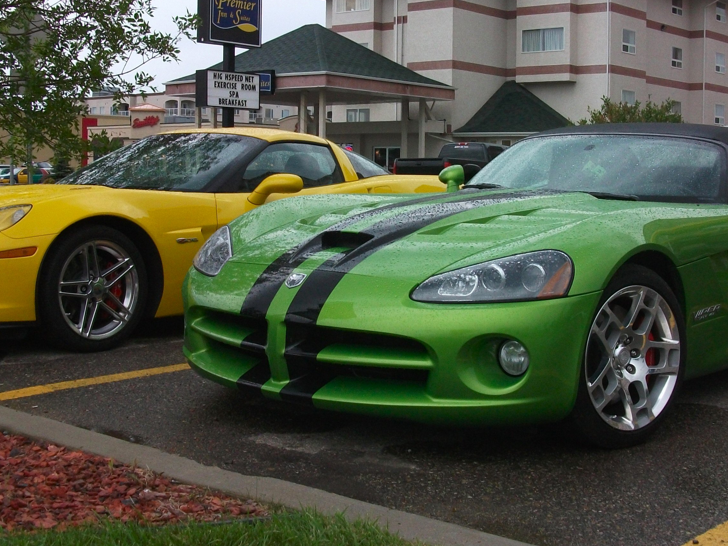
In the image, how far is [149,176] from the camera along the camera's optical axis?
621 cm

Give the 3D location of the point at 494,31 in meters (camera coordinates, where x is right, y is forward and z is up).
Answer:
(5.43, 40.97, 10.09)

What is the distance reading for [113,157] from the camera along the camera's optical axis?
6644 mm

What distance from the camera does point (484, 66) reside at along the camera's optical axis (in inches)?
1602

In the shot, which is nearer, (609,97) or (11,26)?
(11,26)

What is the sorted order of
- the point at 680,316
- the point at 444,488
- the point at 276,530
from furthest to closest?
the point at 680,316 > the point at 444,488 > the point at 276,530

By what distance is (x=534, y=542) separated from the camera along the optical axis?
2951mm

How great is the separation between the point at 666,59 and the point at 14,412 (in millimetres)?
43998

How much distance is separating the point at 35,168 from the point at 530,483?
15.8 metres

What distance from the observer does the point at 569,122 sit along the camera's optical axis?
3735cm

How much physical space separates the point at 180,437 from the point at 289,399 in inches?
21.1

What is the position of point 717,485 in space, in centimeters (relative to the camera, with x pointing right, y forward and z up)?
(122, 348, -73)

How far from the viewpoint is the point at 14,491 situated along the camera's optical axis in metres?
2.99

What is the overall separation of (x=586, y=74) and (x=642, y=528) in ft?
128

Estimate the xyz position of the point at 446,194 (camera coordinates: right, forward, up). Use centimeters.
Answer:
(40, 475, 38)

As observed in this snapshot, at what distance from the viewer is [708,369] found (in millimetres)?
4336

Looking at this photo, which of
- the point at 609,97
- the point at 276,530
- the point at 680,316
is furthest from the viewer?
the point at 609,97

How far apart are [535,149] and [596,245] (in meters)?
1.80

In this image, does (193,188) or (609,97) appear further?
(609,97)

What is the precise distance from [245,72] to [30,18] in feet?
17.4

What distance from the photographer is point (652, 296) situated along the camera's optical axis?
3897 millimetres

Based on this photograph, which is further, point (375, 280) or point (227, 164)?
point (227, 164)

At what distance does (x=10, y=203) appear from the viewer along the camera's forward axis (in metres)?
5.38
